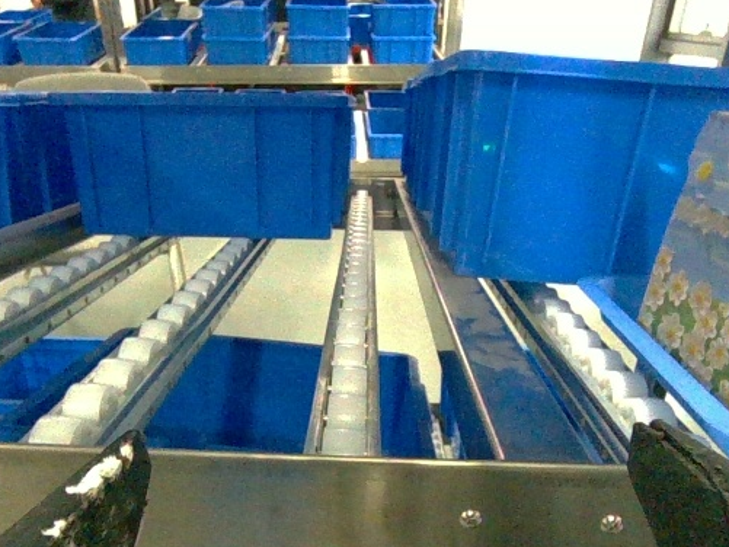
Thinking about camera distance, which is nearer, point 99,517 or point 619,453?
point 99,517

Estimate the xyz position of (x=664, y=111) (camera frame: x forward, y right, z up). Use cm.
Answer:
(43.9, 21.6, 11.7)

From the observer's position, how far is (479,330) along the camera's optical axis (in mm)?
380

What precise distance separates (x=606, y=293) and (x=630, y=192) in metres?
0.079

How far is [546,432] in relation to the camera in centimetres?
28.1

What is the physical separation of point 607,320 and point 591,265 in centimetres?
10.3

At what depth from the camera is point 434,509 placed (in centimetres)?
23.1

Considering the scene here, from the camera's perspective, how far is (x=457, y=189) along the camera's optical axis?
0.482 metres

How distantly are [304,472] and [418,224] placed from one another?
1.618 ft

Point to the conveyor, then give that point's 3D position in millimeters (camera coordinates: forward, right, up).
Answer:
(354,319), at (466, -9, -37)

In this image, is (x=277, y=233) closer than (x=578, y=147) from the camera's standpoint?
No

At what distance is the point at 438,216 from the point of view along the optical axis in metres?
0.567

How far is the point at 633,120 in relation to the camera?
0.441 m

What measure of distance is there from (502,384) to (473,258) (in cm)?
17.5

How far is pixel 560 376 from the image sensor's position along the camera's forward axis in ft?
1.334

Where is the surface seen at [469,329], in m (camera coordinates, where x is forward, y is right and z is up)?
(0.381, 0.067, -0.037)

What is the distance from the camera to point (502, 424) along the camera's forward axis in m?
0.285

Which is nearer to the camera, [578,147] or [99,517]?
[99,517]
